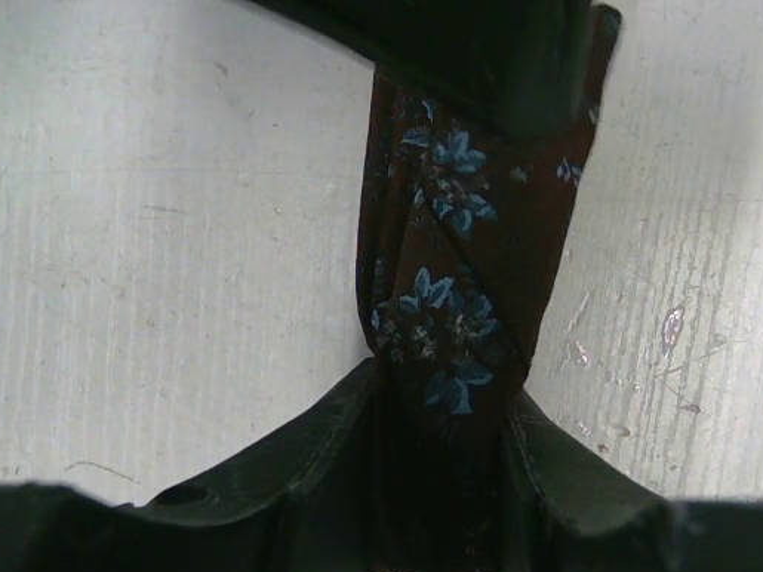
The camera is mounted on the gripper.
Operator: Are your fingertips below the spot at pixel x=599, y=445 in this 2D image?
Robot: no
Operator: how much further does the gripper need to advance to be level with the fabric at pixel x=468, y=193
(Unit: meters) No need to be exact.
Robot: 0.01
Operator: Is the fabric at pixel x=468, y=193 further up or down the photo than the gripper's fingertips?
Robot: up
